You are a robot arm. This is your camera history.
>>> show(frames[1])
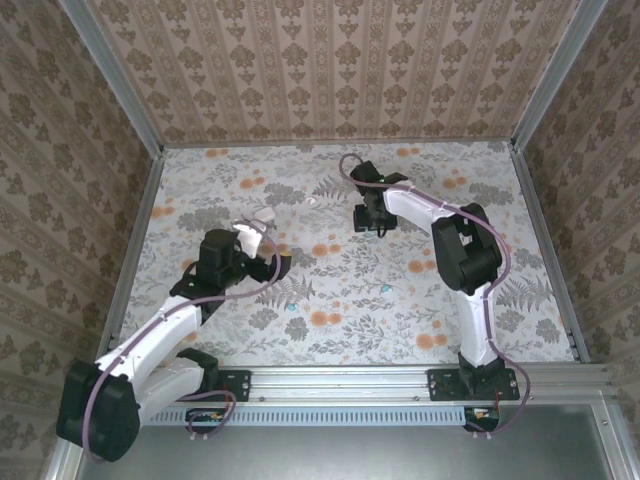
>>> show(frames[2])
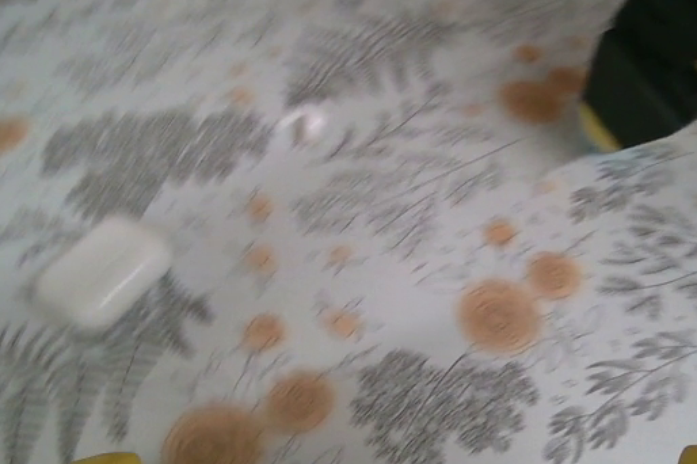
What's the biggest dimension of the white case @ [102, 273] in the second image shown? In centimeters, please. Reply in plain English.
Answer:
5.8 centimetres or so.
